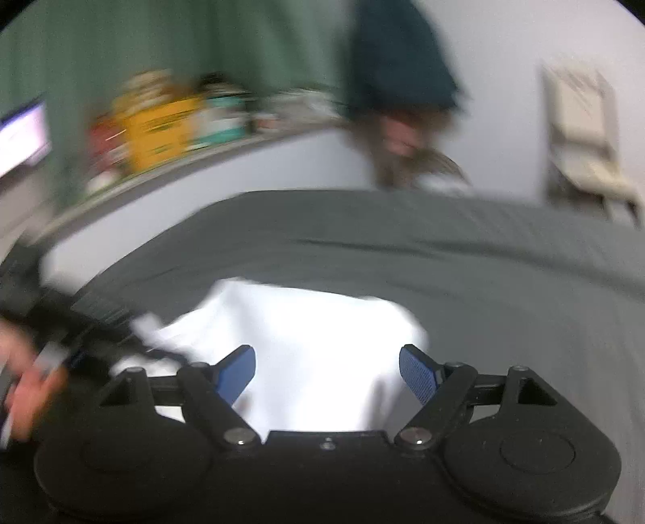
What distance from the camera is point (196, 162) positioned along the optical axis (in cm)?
73.6

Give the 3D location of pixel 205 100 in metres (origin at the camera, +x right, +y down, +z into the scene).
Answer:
(-0.576, -0.828, 1.110)

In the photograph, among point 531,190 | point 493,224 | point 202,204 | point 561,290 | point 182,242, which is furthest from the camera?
point 531,190

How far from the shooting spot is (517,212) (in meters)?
0.419

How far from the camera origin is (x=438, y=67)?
99.5 cm

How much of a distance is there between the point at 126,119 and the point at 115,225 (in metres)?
0.583

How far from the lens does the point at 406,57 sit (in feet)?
3.238

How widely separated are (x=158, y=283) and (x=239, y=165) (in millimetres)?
591

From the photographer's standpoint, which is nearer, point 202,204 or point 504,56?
point 202,204

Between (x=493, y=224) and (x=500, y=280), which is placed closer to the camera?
(x=500, y=280)

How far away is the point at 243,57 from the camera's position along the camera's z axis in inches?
47.36

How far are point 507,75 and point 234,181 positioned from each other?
1506 millimetres

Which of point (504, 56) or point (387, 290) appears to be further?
point (504, 56)

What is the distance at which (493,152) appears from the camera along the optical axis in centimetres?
140.1

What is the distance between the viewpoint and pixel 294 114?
4.022 feet

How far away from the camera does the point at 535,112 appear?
1.143m

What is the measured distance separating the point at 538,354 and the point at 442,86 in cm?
128.4

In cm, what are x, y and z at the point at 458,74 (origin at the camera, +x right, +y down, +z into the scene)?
(70.6, -113.4, 124.2)

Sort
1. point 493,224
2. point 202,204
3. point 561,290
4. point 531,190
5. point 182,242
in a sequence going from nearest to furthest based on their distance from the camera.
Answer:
point 561,290
point 493,224
point 182,242
point 202,204
point 531,190

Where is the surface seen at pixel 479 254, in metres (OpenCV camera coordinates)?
(0.192, -0.033, 0.348)

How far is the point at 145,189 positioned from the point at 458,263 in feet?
2.354

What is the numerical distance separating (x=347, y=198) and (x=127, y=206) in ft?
1.755

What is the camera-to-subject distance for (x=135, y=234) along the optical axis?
2.049ft
